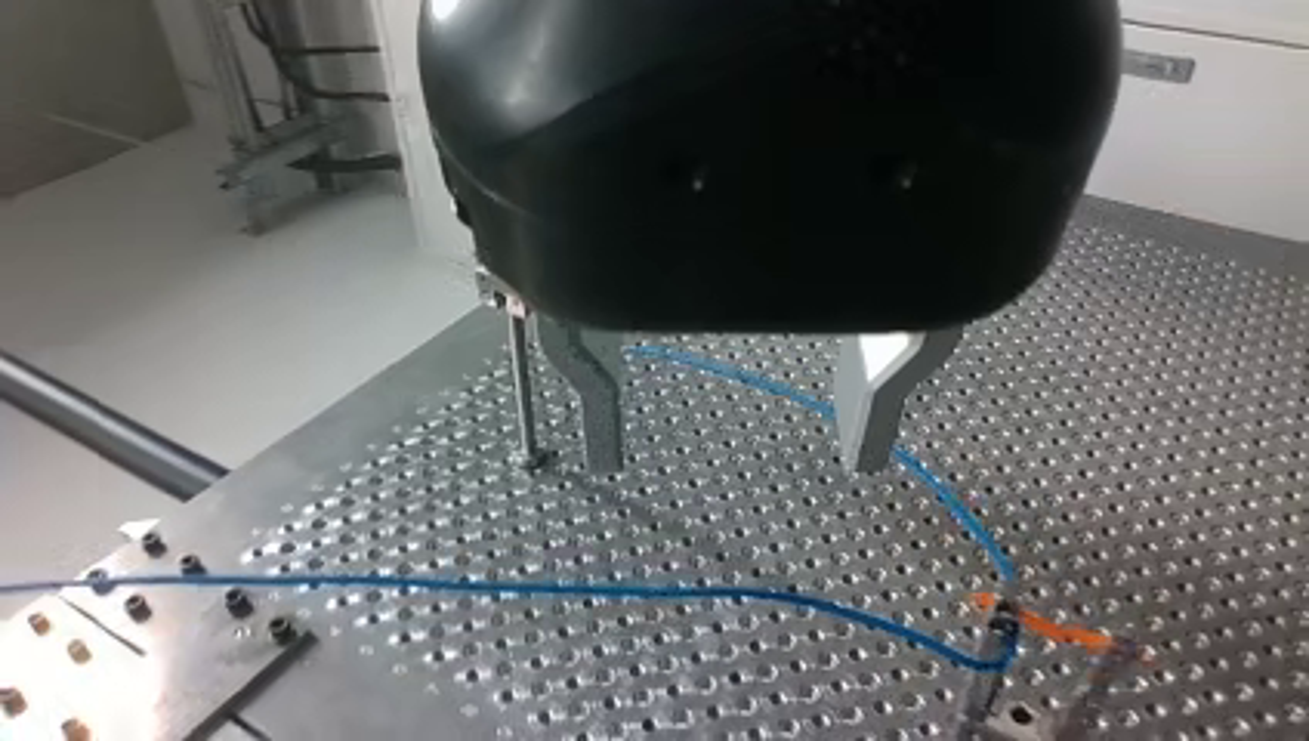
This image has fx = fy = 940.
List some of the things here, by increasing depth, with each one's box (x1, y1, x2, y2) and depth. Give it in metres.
black bolt: [0, 685, 28, 716]; 0.405 m
metal bracket: [0, 590, 312, 741]; 0.421 m
orange clip: [972, 593, 1115, 655]; 0.434 m
blue cable: [627, 346, 1016, 580]; 0.505 m
metal post: [506, 299, 543, 469]; 0.528 m
metal plate: [241, 225, 1309, 741]; 0.557 m
metal post: [0, 352, 228, 500]; 0.577 m

